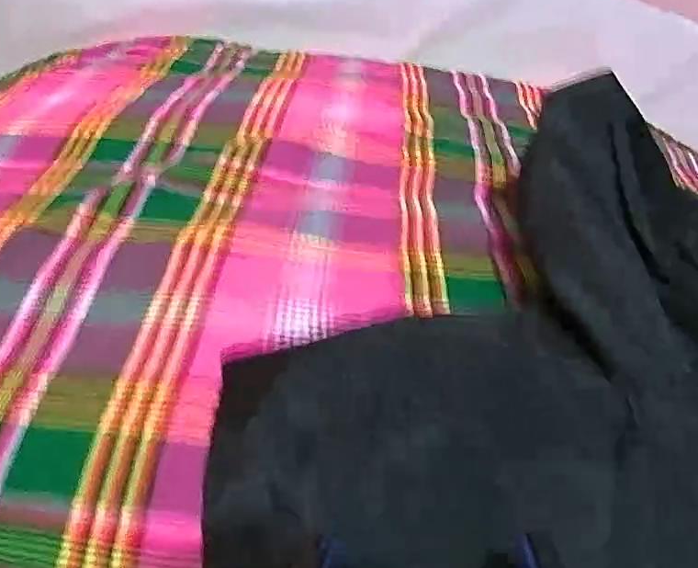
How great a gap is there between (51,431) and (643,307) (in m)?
0.27

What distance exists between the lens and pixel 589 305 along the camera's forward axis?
0.25 m

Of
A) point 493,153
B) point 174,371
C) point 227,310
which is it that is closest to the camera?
point 174,371

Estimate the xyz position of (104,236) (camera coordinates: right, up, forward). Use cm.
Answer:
(-14.7, 3.4, 32.0)

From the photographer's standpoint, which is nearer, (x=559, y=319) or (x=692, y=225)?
(x=559, y=319)

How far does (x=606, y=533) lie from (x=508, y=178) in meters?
0.36

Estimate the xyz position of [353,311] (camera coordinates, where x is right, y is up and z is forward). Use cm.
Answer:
(0.2, -1.4, 29.6)

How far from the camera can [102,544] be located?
0.17m

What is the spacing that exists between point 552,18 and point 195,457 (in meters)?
0.63

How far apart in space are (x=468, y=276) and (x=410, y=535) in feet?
0.77

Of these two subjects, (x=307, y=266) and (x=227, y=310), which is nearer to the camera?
(x=227, y=310)

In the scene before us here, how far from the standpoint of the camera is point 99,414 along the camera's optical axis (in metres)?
0.22

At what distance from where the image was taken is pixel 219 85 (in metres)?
0.51

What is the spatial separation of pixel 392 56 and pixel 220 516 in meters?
0.62

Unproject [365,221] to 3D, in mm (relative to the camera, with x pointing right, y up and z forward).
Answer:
(11, 41, 371)

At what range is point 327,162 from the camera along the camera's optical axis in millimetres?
419

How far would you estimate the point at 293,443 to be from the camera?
14.3 cm

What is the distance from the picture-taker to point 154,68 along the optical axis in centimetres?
54.6

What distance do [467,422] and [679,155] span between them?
628 mm

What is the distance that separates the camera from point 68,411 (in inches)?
8.57

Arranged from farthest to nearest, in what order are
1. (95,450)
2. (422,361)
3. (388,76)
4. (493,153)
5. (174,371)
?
(388,76) → (493,153) → (174,371) → (95,450) → (422,361)

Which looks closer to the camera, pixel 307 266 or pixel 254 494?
pixel 254 494

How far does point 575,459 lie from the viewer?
0.466 feet
